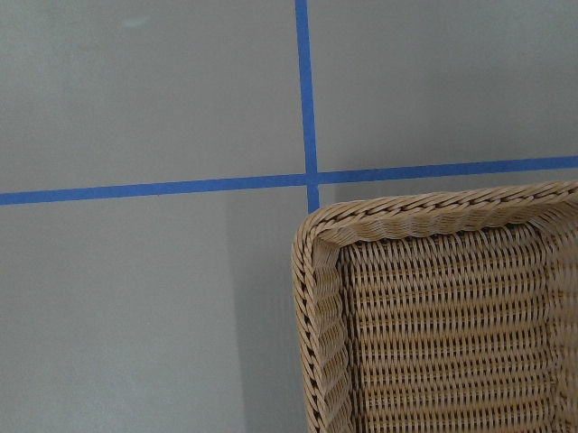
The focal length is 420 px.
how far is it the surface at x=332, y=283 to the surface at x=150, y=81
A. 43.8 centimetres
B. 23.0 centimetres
B. 23.0 centimetres
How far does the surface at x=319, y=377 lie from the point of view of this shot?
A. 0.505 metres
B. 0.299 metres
B. 0.299 metres
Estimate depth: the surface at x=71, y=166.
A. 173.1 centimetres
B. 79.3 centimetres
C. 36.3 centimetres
C. 36.3 centimetres
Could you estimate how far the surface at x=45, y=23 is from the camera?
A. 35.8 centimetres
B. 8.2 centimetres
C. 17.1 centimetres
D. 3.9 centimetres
A. 35.8 centimetres
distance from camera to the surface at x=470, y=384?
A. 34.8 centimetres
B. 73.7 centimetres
A. 34.8 centimetres
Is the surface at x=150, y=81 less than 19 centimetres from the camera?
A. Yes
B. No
B. No
